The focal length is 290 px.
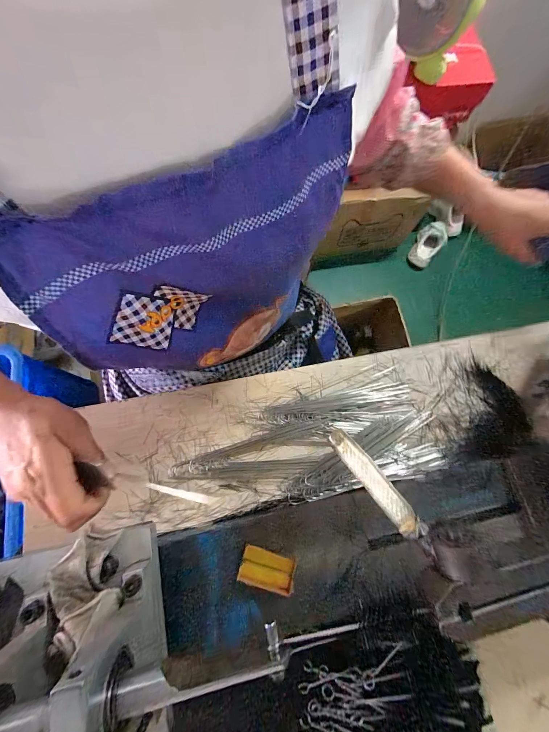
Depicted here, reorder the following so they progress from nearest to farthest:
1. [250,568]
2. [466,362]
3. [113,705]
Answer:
1. [113,705]
2. [250,568]
3. [466,362]

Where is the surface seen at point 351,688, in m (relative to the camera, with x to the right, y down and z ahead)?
(0.072, 0.303, 0.268)

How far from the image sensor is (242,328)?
0.280 metres

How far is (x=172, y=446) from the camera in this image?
1.139 feet

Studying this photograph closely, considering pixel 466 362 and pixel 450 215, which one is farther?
pixel 450 215

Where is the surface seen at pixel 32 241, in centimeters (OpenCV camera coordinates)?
(-12.7, -6.5, 15.0)

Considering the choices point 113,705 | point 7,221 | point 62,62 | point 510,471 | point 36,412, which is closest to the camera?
point 62,62

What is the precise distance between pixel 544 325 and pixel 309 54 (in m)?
0.482

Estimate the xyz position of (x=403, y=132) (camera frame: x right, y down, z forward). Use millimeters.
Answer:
(154, -279, 341)

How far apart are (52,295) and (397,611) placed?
0.385 meters

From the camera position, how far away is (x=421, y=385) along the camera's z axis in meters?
0.385

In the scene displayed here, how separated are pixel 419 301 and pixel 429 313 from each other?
67 mm

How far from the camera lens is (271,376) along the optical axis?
0.381 meters

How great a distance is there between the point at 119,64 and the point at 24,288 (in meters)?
0.119

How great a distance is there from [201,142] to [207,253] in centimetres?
6.2

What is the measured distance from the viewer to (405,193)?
79.3cm

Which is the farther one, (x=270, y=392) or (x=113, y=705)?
(x=270, y=392)

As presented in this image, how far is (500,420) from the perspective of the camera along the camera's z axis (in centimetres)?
36.8

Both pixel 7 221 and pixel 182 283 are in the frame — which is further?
pixel 182 283

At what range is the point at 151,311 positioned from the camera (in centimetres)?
21.6

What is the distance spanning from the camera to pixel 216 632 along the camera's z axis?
267 mm

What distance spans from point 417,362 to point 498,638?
315mm

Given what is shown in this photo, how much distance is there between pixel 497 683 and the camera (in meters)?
0.305
